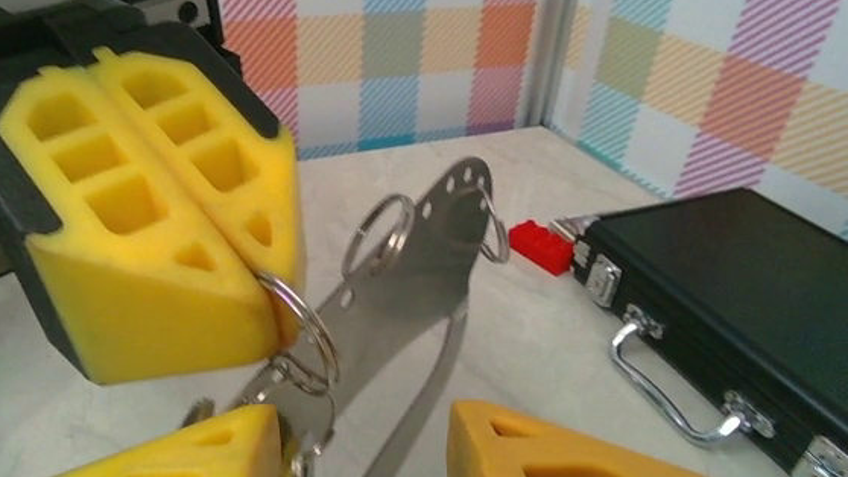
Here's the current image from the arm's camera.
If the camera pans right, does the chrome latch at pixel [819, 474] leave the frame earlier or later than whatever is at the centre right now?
later
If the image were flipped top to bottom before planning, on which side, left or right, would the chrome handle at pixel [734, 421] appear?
right
